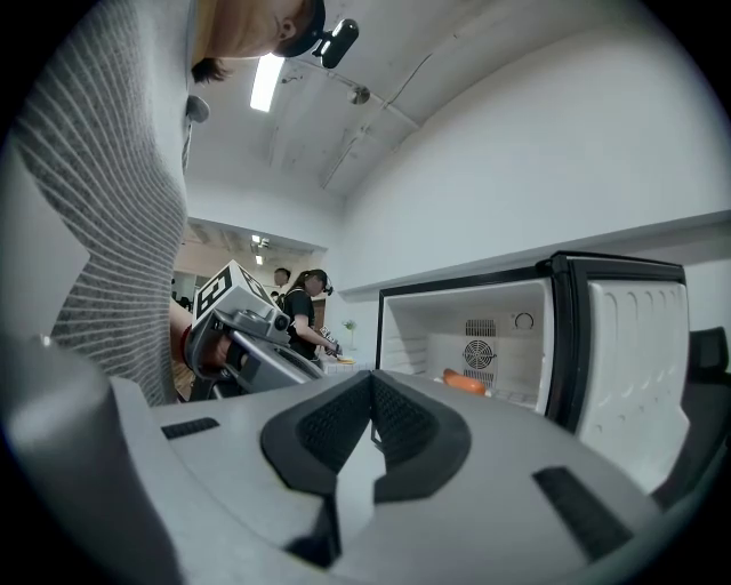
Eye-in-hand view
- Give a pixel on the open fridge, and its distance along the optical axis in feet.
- (457, 287), 1.0 feet
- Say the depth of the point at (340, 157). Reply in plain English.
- 6.3 feet, roughly.
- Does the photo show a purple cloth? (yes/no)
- No
